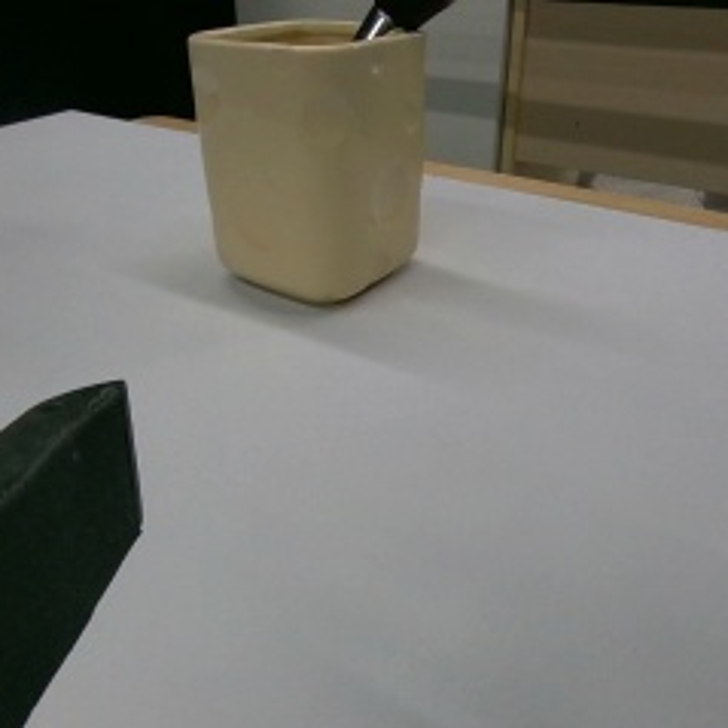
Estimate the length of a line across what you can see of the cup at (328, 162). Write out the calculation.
Actual size ≈ 9.5 cm
Endpoints: (205, 162), (418, 162)
Apparent size = 418 - 205 = 213 px
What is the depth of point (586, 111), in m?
1.412
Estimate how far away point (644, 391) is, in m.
0.248
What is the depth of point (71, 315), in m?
0.301
